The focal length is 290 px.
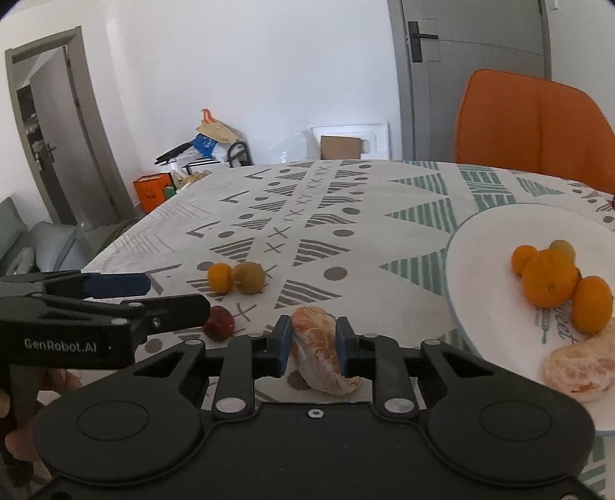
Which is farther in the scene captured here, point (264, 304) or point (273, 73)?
point (273, 73)

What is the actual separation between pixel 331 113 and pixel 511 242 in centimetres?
153.5

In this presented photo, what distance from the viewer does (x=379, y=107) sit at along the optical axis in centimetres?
139.4

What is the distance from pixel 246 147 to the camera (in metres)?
1.779

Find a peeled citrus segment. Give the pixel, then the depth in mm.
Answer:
(321,356), 116 mm

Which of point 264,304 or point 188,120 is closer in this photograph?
point 264,304

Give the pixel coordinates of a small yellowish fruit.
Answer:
(563,250)

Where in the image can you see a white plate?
(484,238)

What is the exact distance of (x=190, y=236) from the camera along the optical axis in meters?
0.316

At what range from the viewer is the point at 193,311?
0.144 metres

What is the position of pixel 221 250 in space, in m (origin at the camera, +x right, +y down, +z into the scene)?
(-0.095, -0.004, 0.276)

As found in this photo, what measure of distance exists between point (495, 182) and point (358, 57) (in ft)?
4.375

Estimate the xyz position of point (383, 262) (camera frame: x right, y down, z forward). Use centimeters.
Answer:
(5.3, 0.6, 22.6)

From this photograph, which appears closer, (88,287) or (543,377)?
(543,377)

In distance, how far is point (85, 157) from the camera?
1.897 meters

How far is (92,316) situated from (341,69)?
1.624 m

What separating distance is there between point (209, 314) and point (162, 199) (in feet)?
7.735

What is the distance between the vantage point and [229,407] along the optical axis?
2.16 inches

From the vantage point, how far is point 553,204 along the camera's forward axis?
0.825 ft

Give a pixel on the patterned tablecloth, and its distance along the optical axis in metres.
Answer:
[345,215], 0.290 metres

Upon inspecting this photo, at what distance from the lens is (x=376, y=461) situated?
41mm
